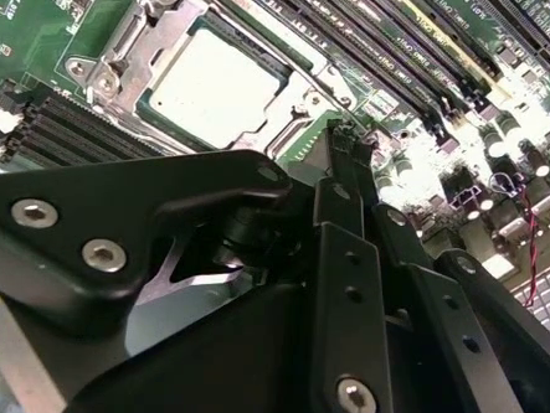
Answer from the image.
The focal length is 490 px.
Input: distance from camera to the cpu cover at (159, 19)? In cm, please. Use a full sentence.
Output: Relative to the camera, the cpu cover at (159, 19) sits at a depth of 18 centimetres.
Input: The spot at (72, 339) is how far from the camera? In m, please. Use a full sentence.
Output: In this image, the depth of the spot at (72, 339) is roughly 0.07 metres.
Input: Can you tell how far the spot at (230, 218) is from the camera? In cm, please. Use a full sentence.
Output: Seen from the camera, the spot at (230, 218) lies at a depth of 11 centimetres.
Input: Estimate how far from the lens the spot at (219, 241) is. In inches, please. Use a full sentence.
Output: Relative to the camera, the spot at (219, 241) sits at a depth of 4 inches.
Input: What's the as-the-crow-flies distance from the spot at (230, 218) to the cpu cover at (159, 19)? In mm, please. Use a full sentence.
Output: Measured point to point, the spot at (230, 218) and the cpu cover at (159, 19) are 104 millimetres apart.
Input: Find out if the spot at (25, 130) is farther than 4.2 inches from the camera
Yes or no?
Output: yes
